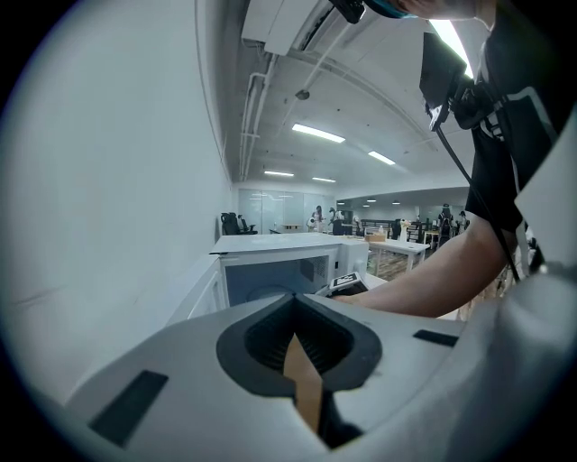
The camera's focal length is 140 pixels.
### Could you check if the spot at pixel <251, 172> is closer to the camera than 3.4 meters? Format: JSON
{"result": false}

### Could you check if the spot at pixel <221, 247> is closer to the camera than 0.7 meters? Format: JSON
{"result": true}

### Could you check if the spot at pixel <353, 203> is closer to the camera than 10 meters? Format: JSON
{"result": true}

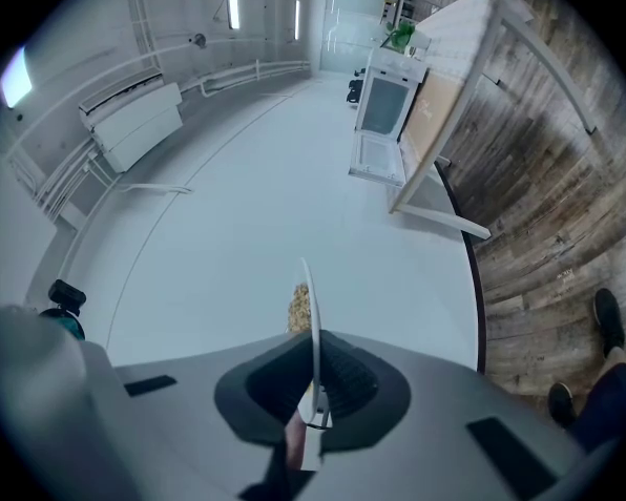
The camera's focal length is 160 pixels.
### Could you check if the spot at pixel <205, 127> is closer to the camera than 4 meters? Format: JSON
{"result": true}

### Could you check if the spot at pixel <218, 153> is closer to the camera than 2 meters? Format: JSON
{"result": true}

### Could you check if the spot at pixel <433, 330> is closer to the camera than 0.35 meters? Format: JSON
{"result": false}

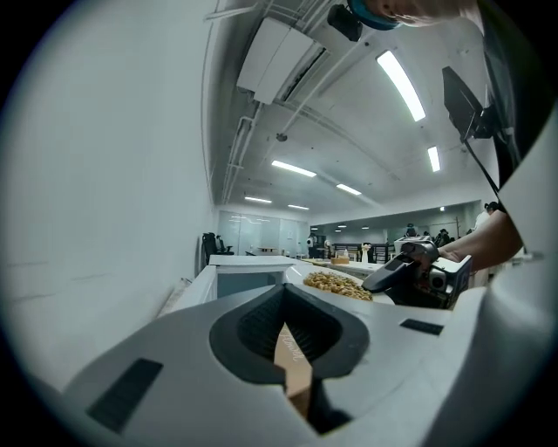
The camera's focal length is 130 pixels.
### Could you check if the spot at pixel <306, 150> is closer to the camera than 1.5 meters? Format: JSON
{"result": false}

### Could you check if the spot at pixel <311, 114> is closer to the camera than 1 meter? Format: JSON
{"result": false}

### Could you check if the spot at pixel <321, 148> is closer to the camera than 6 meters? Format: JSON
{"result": true}

